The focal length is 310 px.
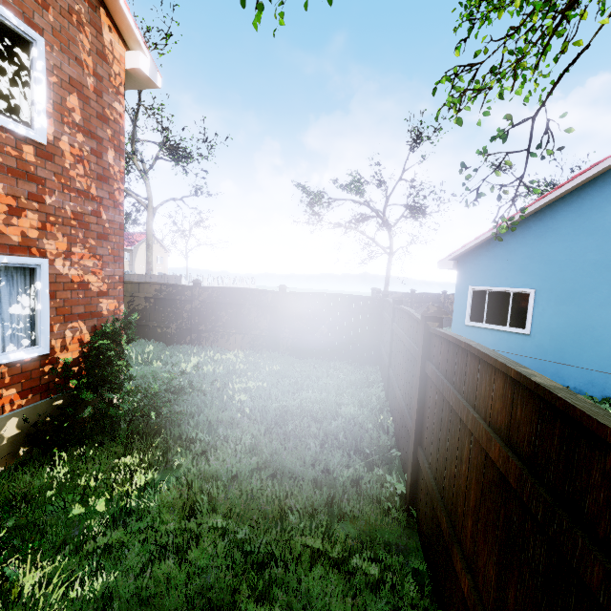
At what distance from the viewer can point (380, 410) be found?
6496 millimetres

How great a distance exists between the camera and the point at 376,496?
154 inches

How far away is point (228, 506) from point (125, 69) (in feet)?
24.4

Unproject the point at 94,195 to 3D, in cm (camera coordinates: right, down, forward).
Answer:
(-359, -187, 518)

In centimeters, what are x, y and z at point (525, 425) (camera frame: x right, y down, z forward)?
(108, 59, 150)

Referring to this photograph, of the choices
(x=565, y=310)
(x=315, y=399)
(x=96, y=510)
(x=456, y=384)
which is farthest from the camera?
(x=565, y=310)

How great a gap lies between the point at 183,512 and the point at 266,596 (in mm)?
1419

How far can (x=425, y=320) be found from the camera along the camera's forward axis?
137 inches

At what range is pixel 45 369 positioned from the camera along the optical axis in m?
4.57

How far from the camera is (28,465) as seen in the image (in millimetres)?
3943

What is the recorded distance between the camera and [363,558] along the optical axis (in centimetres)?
293

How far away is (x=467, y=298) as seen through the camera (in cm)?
1105

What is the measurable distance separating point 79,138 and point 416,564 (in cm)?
716

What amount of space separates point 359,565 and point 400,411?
8.58ft

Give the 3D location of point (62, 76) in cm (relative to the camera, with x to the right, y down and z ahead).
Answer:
(-359, -338, 452)

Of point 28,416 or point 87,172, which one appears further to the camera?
point 87,172

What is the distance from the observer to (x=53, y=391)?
15.5ft

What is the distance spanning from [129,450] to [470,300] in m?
10.9

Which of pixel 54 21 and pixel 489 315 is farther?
pixel 489 315

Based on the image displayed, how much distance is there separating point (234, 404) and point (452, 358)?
16.2 ft

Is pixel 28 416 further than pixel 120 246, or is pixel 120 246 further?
pixel 120 246

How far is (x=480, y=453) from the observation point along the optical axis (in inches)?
78.0

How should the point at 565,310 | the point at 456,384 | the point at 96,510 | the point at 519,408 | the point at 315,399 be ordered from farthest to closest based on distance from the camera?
the point at 565,310 → the point at 315,399 → the point at 96,510 → the point at 456,384 → the point at 519,408
